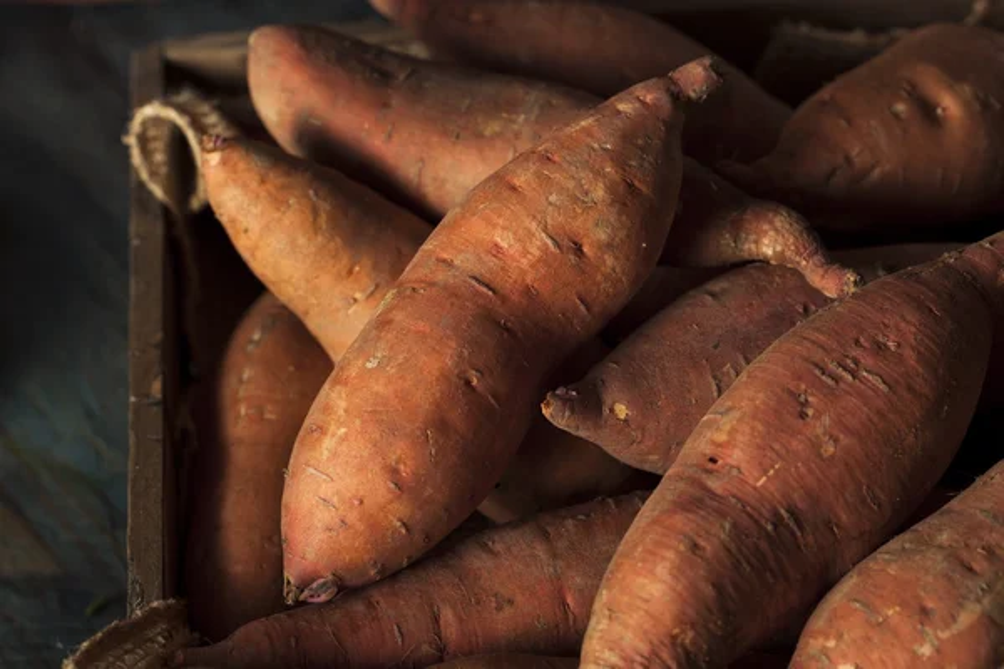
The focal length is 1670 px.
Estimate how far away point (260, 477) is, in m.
0.518
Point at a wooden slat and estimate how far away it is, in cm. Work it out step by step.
Position in the image: (146, 367)
Edges: (146, 51), (146, 602)
Apparent span = 602 - 51 = 551 px
Physical span ≈ 17.4 cm
Depth = focal length * physical span / apparent span = 1670 * 17.4 / 551 = 52.7 cm
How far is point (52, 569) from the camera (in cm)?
60.4
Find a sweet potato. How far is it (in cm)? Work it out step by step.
Position in the image: (479, 137)
Edges: (248, 67), (850, 278)
Apparent span = sqrt((850 - 248)^2 + (278 - 67)^2) = 638 px
Physical span ≈ 20.6 cm
Depth = focal length * physical span / apparent span = 1670 * 20.6 / 638 = 53.9 cm
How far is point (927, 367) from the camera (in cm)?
44.2
